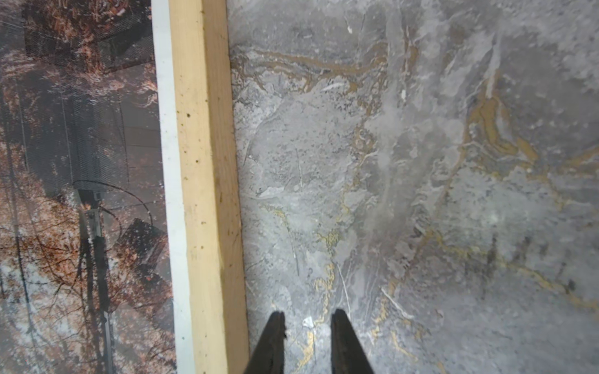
The camera is separated from the spot at (38, 86) by 7 in.
Relative to the camera, the spot at (339, 181) sits at a depth of 5 in.
Along the camera's viewing axis, the spot at (320, 141) is 5 in out.
From the lens, the spot at (23, 153) is about 8 in away.
